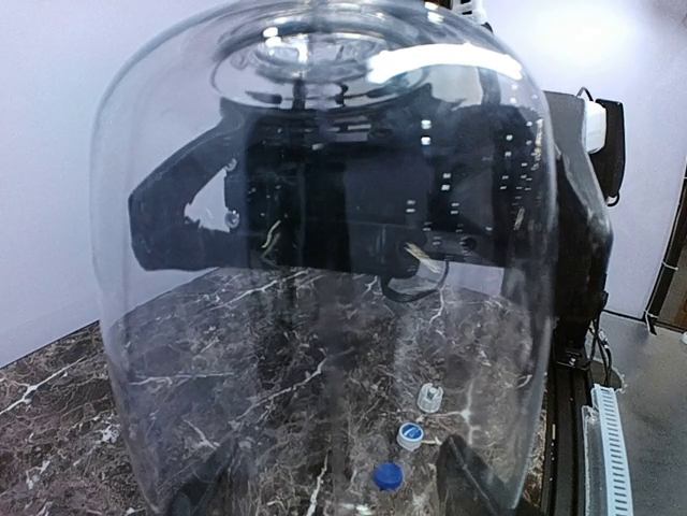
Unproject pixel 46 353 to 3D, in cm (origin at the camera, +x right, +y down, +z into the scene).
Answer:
(-45.5, 14.9, 44.5)

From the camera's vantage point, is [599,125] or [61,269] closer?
[599,125]

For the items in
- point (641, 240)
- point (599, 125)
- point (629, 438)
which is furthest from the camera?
point (641, 240)

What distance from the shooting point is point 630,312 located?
0.693m

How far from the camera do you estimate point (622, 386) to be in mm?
461

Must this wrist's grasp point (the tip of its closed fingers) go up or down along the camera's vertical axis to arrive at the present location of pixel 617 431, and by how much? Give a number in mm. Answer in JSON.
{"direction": "down", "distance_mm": 190}

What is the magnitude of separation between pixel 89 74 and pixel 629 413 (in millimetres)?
1003

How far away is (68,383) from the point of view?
0.401 meters

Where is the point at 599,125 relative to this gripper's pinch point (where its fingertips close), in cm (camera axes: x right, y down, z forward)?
(28.2, -19.7, 21.5)

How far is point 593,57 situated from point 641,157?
0.245 metres

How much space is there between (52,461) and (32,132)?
45.0cm

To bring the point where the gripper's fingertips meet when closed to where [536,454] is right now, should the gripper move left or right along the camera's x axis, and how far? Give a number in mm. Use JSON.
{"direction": "right", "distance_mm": 245}

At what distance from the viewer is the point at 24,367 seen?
0.403m

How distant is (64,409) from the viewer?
0.358 metres

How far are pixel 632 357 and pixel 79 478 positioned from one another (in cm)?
88.9

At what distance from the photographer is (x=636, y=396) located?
43.8 cm

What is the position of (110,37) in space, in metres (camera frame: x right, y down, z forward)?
(-0.377, -0.370, 0.461)

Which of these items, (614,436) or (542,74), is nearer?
(614,436)

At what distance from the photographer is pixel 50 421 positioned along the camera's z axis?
332mm

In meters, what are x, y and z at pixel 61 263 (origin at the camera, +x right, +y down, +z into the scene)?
(-0.453, 0.009, 0.496)

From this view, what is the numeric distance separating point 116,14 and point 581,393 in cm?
97.8

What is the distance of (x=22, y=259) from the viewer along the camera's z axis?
42.9cm

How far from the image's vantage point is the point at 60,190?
18.51 inches

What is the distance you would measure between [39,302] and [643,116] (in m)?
1.227

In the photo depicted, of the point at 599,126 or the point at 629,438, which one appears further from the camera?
the point at 629,438

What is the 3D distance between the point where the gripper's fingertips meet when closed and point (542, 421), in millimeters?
455

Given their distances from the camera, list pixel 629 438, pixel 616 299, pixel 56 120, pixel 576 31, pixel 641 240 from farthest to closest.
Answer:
pixel 616 299, pixel 641 240, pixel 576 31, pixel 56 120, pixel 629 438
